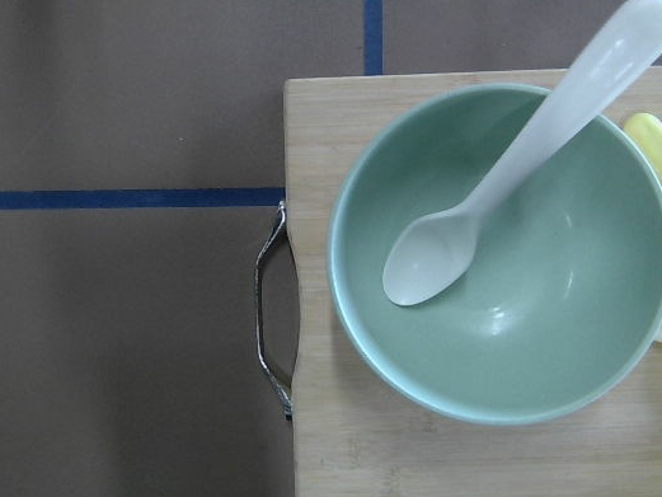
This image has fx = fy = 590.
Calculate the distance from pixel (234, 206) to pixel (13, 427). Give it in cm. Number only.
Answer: 17
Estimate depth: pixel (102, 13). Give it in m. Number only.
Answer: 0.32
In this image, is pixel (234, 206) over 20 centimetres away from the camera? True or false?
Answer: True.
